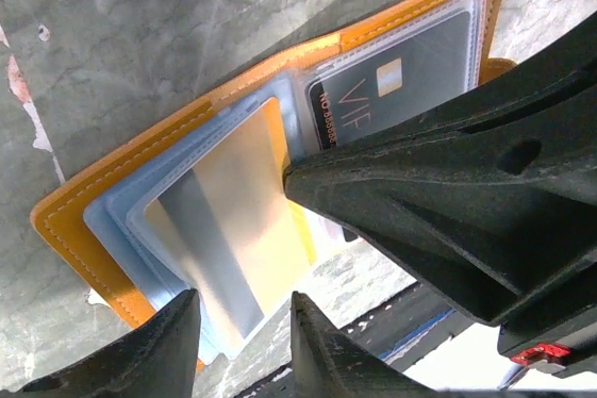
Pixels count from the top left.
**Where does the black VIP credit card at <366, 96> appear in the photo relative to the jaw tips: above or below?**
Above

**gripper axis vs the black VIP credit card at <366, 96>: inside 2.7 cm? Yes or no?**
No

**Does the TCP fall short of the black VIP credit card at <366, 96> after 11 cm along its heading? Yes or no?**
No

